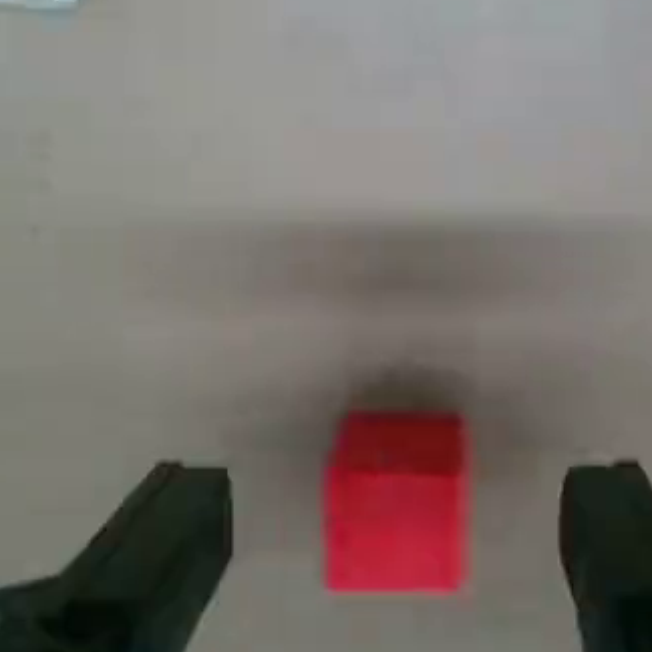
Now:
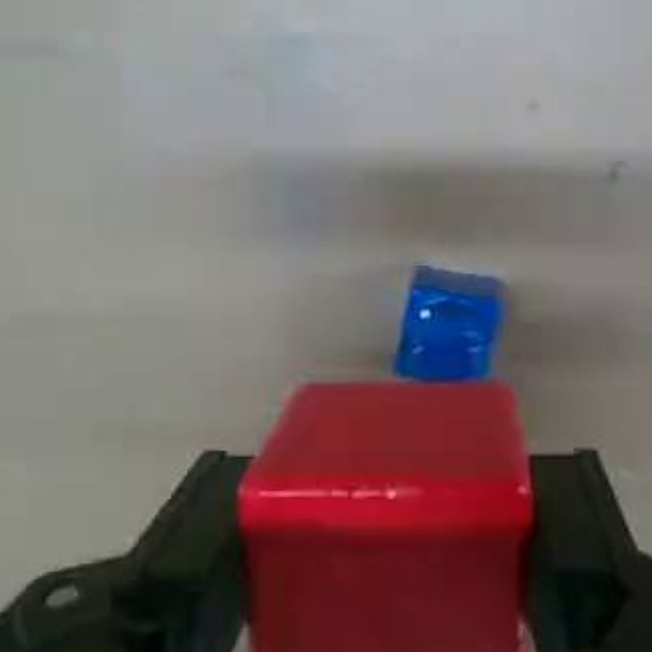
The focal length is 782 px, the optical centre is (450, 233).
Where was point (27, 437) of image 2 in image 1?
[628, 142]
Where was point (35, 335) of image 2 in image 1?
[648, 29]
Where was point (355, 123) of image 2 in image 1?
out of view
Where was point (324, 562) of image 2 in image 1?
out of view
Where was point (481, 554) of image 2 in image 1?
out of view
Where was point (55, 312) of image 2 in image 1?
out of view
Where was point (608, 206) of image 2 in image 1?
out of view
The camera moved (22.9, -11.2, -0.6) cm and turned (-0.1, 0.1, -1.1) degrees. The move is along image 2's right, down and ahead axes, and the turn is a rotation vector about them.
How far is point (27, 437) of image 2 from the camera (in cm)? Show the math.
In image 1: (628, 142)
Lens distortion: small
Without the rotation = (628, 142) rotated by (0.1, -0.1, 1.1) degrees = (628, 144)
Disparity in x = 628 − 27 = 601 px
Pixels from centre = 628 − 450 = 178 px
Depth = (focal length × move right − pixels from centre × move ahead) / disparity = (782 × 22.9 − 178 × (-0.6)) / 601 = (17907.8 − (-106.8)) / 601 = 18014.6 / 601 = 30.0 cm
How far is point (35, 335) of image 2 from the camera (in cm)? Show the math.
In image 1: (648, 29)
Lens distortion: small
Without the rotation = (648, 29) rotated by (0.1, -0.1, 1.1) degrees = (651, 31)
Disparity in x = 651 − 35 = 616 px
Pixels from centre = 651 − 450 = 201 px
Depth = (focal length × move right − pixels from centre × move ahead) / disparity = (782 × 22.9 − 201 × (-0.6)) / 616 = (17907.8 − (-120.6)) / 616 = 18028.4 / 616 = 29.3 cm
